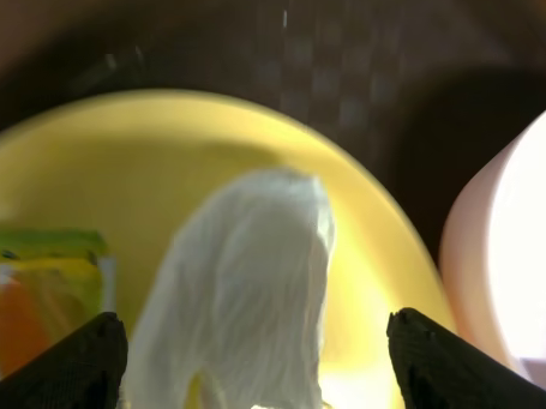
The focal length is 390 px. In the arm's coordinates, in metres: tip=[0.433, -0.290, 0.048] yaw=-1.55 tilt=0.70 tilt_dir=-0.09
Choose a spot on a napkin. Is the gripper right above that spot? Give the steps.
Napkin: pixel (251, 265)
Where the gripper would land: (244, 325)
Error right in the picture ~ 0.002 m
Error up in the picture ~ 0.017 m
Picture right, in the arm's axes = (cos(yaw), sin(yaw)) = (cos(-1.55), sin(-1.55)) = (0.021, -1.000)
Picture up, in the arm's axes = (-sin(yaw), cos(yaw)) = (1.000, 0.021)
Move = error right * picture right + error up * picture up = 0.002 * (0.021, -1.000) + 0.017 * (1.000, 0.021) = (0.017, -0.002) m
Goal = tip + move = (0.433, -0.290) + (0.017, -0.002) = (0.450, -0.292) m
Length of the move = sqrt(0.017**2 + (-0.002)**2) = 0.017 m
Lined up (within 0.02 m)? 0.017 < 0.02, so yes
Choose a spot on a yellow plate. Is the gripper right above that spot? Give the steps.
Yellow plate: pixel (108, 146)
Where the gripper would land: (244, 325)
Error right in the picture ~ -0.048 m
Error up in the picture ~ 0.059 m
Picture right, in the arm's axes = (cos(yaw), sin(yaw)) = (cos(-1.55), sin(-1.55)) = (0.021, -1.000)
Picture up, in the arm's axes = (-sin(yaw), cos(yaw)) = (1.000, 0.021)
Move = error right * picture right + error up * picture up = -0.048 * (0.021, -1.000) + 0.059 * (1.000, 0.021) = (0.058, 0.049) m
Goal = tip + move = (0.433, -0.290) + (0.058, 0.049) = (0.491, -0.241) m
Length of the move = sqrt(0.058**2 + 0.049**2) = 0.076 m
Lined up (within 0.02 m)? 0.076 >= 0.02, so no
